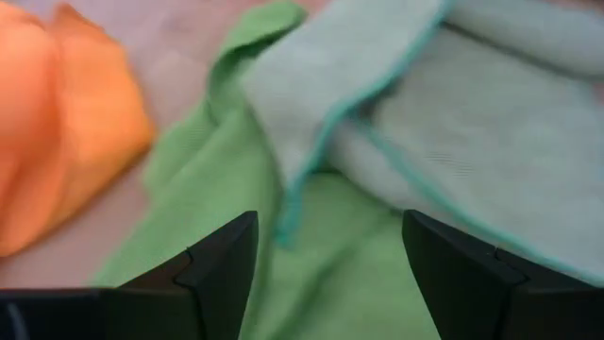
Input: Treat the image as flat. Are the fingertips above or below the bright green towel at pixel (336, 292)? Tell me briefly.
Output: In the image, the fingertips are above the bright green towel at pixel (336, 292).
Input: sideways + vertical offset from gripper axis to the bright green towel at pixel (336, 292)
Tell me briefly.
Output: Shift 0.005 meters right and 0.048 meters down.
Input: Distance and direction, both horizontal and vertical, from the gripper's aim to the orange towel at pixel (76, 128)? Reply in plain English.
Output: 0.150 meters left and 0.017 meters up in the gripper's own frame.
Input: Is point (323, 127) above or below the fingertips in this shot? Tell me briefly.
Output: Point (323, 127) appears above the fingertips in the shot.
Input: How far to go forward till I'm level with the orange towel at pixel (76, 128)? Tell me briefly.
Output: About 0.086 meters, forward only.
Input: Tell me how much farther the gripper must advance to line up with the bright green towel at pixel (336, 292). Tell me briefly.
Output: Something like 0.021 meters.
